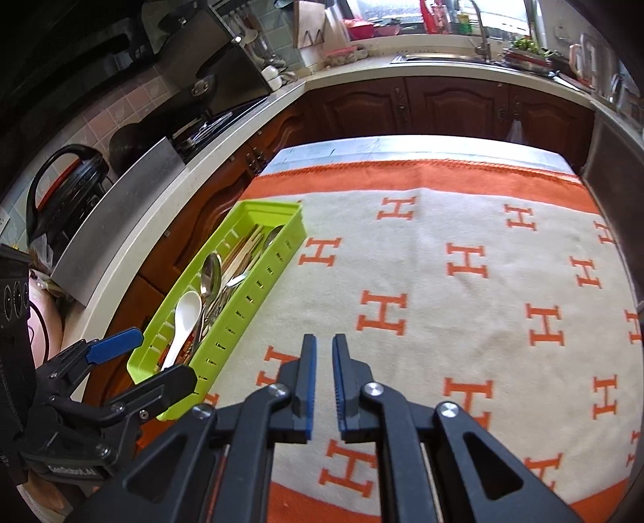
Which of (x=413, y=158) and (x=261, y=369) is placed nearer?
(x=261, y=369)

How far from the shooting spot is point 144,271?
353mm

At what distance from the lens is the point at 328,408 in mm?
192

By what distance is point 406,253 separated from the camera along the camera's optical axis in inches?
10.27

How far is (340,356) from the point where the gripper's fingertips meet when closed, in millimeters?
28

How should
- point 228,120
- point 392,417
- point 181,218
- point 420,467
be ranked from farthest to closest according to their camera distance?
point 228,120 → point 181,218 → point 392,417 → point 420,467

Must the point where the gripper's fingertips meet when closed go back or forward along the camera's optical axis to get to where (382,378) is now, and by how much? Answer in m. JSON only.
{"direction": "forward", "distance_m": 0.065}

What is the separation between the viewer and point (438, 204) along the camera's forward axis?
0.944 feet

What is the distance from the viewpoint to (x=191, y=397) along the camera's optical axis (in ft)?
0.694

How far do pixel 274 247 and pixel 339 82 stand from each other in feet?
2.452

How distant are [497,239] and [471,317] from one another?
0.110m

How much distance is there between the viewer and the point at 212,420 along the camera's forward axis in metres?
0.063

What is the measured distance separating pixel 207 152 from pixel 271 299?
38.1 cm

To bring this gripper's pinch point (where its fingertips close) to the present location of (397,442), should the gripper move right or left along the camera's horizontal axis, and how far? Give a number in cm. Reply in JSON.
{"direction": "right", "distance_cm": 1.9}

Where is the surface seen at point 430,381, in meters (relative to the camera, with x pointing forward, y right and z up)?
(0.180, 0.090, -0.087)

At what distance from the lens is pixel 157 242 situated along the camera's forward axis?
36.9 centimetres

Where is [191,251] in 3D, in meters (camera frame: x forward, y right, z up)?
(0.454, -0.271, 0.052)

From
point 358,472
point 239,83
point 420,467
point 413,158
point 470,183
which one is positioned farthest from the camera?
point 239,83

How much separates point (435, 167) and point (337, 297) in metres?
0.264

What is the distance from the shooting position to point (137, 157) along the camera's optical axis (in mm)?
634

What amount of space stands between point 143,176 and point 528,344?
61.6 centimetres

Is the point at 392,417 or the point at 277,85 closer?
the point at 392,417

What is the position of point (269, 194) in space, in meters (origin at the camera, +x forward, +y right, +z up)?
(0.417, -0.096, 0.147)

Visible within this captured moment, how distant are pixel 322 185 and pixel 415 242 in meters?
0.195

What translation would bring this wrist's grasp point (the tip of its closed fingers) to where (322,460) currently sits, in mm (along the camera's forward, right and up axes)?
(36, -1, -117)

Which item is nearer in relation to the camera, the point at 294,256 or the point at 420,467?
the point at 420,467

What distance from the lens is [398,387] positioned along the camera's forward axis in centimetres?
18.5
